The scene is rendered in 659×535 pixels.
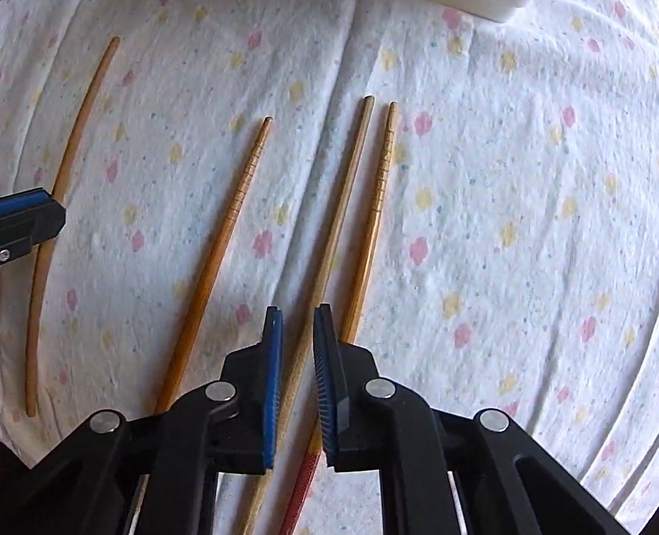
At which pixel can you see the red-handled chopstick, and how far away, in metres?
(370, 231), 0.136 metres

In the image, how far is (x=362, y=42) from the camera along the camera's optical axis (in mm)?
130

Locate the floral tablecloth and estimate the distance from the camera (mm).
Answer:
(505, 171), 131 mm

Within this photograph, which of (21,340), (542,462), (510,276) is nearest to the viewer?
(542,462)

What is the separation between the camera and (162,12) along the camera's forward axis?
141 mm

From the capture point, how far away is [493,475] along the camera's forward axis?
5.2cm

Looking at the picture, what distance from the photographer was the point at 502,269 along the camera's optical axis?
0.440ft

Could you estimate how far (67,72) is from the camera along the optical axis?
0.150m

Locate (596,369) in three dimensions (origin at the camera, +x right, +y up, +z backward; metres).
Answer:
(0.121, -0.049, -0.131)

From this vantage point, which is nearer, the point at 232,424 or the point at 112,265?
the point at 232,424

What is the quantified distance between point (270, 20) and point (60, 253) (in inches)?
6.19

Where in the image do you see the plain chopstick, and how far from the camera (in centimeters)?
(337, 219), 13.7 centimeters

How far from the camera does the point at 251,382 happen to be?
0.080 m

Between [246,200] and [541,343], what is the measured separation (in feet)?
0.445

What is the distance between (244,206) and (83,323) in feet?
0.350

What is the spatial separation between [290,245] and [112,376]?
11.5 centimetres

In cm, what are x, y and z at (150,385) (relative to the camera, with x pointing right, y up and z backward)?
(-8.3, -5.8, -15.5)

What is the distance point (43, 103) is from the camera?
15.3 cm

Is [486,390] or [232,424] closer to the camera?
[232,424]

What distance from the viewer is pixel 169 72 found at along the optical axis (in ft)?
0.471
